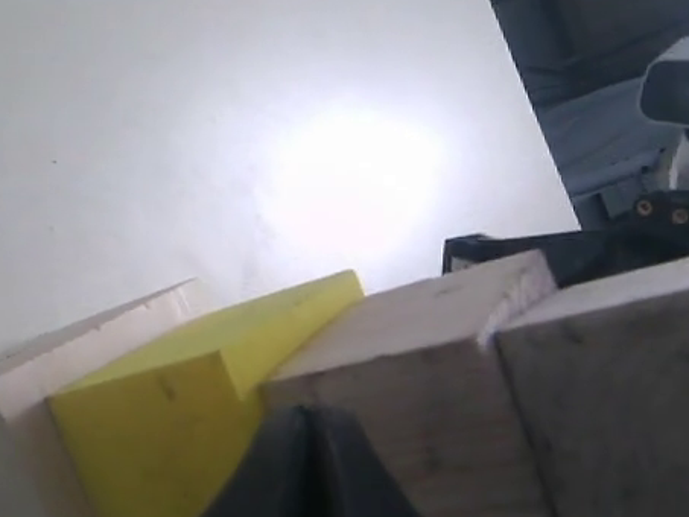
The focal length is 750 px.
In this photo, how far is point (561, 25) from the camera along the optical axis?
4.08 meters

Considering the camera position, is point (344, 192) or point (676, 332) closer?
point (676, 332)

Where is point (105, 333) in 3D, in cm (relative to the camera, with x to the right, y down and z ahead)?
(-6.5, 2.1, 20.2)

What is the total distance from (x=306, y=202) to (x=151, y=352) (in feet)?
0.85

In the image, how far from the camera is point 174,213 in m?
0.35

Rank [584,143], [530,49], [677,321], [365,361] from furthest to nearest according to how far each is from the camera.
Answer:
1. [530,49]
2. [584,143]
3. [365,361]
4. [677,321]

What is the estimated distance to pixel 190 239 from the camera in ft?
1.16

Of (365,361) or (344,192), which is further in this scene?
(344,192)

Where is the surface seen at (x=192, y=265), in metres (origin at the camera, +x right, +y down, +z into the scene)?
(-0.072, 0.003, 0.350)

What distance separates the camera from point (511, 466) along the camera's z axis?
0.423ft

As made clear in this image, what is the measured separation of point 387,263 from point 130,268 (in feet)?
0.72

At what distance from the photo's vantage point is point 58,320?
0.926 ft

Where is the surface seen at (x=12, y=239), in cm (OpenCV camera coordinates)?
(-12.4, -0.7, 27.6)

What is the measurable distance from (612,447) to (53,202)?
24.0 cm

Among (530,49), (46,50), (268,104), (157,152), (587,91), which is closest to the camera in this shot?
(46,50)

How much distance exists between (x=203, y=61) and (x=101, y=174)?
0.11 m

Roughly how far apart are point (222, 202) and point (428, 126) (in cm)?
28.0

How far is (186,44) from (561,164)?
75.77 inches

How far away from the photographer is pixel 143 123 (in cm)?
34.9

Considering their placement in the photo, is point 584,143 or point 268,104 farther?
point 584,143

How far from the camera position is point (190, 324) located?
21.8cm

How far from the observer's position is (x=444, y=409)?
0.430 feet

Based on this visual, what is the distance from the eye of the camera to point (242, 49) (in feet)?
1.41
